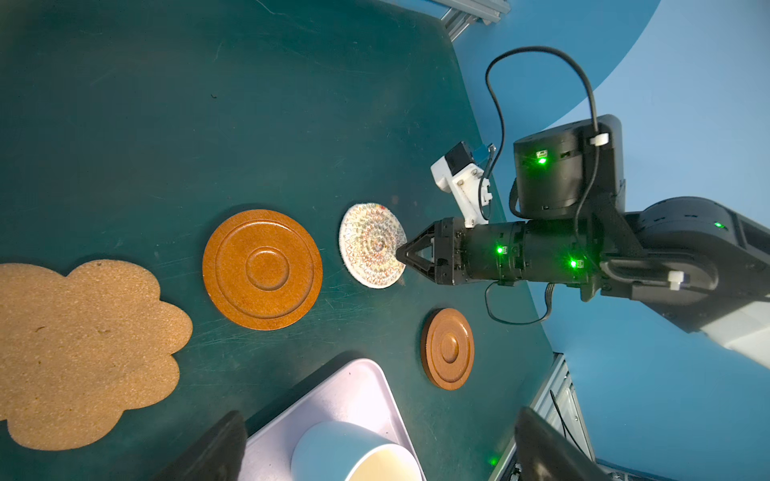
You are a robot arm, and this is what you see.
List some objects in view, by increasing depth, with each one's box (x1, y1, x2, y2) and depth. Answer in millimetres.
- light blue cup: [291, 421, 422, 481], 212 mm
- flower-shaped cork mat: [203, 210, 323, 330], 258 mm
- white tray: [239, 359, 419, 481], 301 mm
- flower-shaped cork mat: [339, 203, 407, 288], 334 mm
- flower-shaped cork mat: [421, 309, 475, 390], 397 mm

